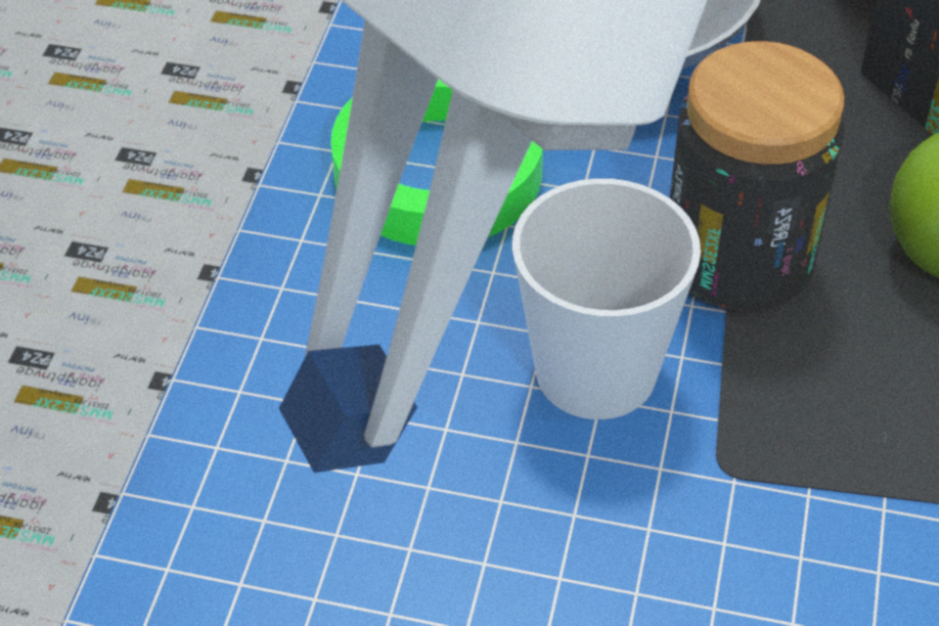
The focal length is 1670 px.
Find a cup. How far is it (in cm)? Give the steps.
Pixel: (603, 270)
Opposite edges: (551, 400), (629, 182)
Apparent size = √((629 - 551)² + (400 - 182)²) = 232 px
True size ≈ 10.5 cm
Distance = focal length × true size / apparent size = 1670 × 10.5 / 232 = 75.6 cm
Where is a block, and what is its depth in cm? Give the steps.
Pixel: (336, 407)
Opposite edges: (316, 350), (378, 463)
Apparent size = √((378 - 316)² + (463 - 350)²) = 129 px
True size ≈ 3.3 cm
Distance = focal length × true size / apparent size = 1670 × 3.3 / 129 = 42.7 cm
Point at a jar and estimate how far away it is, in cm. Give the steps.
Pixel: (757, 170)
Opposite edges: (735, 309), (773, 43)
Apparent size = √((773 - 735)² + (309 - 43)²) = 269 px
True size ≈ 12.5 cm
Distance = focal length × true size / apparent size = 1670 × 12.5 / 269 = 77.6 cm
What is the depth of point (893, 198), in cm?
79.0
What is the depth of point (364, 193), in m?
0.388
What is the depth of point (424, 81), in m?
0.380
